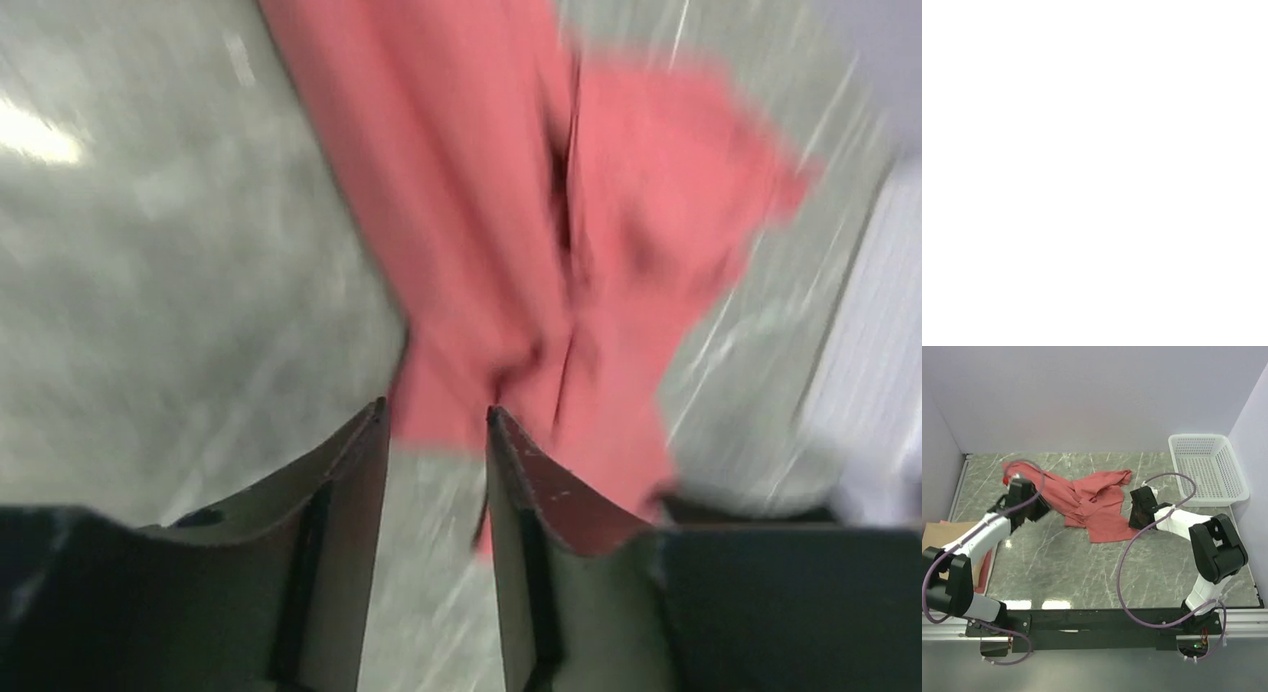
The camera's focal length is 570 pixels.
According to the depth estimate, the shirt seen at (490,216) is 24.6 cm from the camera.
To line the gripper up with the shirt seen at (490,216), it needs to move 1.8 cm right.
